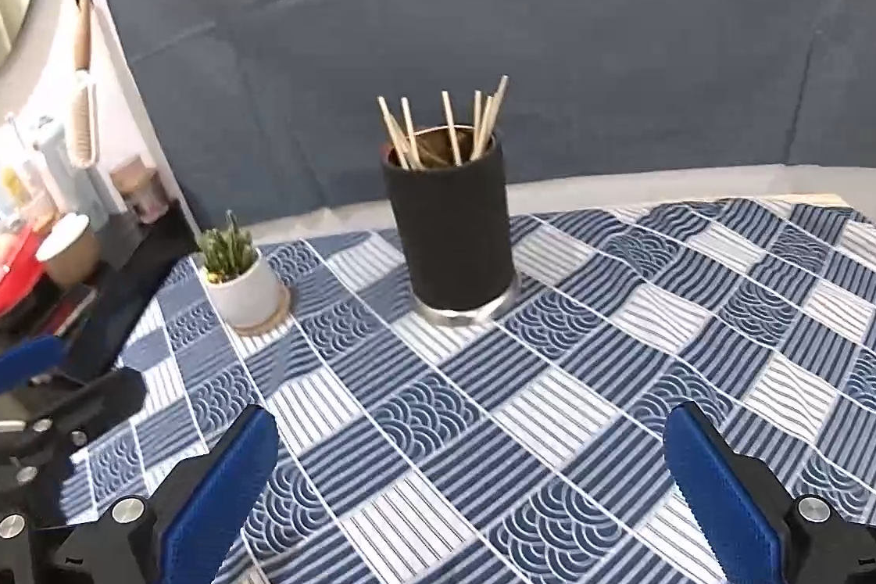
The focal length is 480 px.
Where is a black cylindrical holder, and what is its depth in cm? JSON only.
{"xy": [450, 210], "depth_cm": 39.2}
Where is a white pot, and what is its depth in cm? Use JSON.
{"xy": [246, 302], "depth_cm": 46.6}
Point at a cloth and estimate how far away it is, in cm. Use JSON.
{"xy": [472, 546], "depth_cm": 29.2}
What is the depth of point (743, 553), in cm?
6.7
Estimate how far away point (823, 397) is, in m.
0.32
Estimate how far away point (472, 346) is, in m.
0.44
